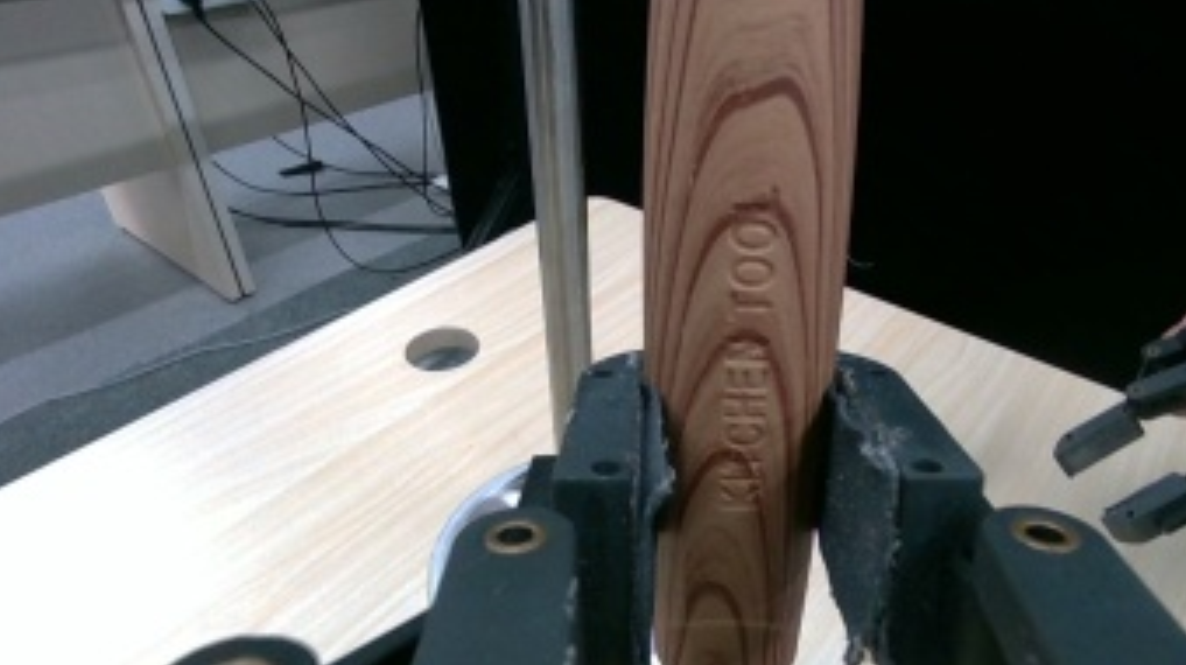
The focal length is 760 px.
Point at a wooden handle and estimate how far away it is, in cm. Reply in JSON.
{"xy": [757, 19], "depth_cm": 8.1}
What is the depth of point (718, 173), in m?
0.09
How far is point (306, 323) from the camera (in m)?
1.56
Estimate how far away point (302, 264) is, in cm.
173.6
